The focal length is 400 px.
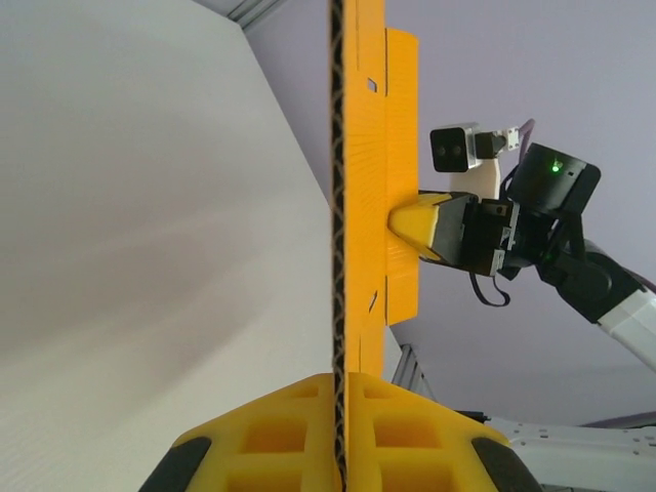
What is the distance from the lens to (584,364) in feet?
2.480

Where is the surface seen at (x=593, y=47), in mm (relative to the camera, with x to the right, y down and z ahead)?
(407, -300, 601)

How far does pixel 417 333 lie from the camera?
838 mm

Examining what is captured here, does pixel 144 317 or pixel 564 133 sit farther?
pixel 564 133

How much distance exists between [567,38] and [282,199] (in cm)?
50.4

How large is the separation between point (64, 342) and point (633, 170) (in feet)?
2.585

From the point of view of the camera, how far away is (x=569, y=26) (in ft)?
1.974

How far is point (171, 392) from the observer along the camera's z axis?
33.4cm

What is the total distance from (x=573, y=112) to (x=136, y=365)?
70.3 centimetres

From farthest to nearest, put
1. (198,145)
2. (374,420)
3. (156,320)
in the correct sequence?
1. (198,145)
2. (156,320)
3. (374,420)

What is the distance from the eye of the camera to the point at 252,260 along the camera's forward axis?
1.695 feet

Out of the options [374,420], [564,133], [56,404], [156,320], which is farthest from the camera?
[564,133]

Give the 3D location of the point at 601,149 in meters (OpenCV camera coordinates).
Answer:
(0.445, -0.156, 0.640)

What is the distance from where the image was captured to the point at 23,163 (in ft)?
1.011

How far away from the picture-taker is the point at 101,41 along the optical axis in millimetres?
449

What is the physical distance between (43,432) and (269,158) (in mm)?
516

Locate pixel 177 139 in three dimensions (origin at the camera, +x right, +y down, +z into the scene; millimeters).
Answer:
(-181, -131, 493)

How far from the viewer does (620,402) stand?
2.490 ft

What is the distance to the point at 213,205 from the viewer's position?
49.9 cm

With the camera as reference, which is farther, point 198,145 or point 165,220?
point 198,145

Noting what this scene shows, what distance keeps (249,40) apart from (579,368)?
900mm

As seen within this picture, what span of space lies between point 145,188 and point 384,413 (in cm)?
40.3
